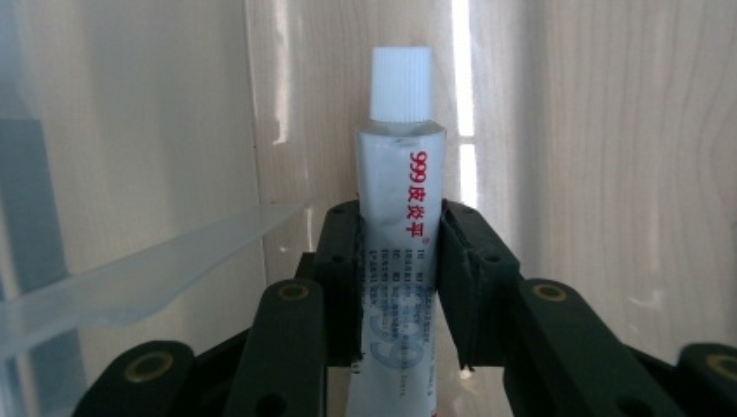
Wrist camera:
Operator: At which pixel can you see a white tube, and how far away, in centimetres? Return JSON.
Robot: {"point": [400, 174], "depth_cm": 8.8}
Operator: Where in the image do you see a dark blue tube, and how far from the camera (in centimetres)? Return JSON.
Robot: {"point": null, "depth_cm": null}
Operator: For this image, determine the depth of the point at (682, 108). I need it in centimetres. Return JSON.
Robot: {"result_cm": 12.4}
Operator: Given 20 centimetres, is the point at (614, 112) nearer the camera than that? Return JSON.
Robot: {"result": true}
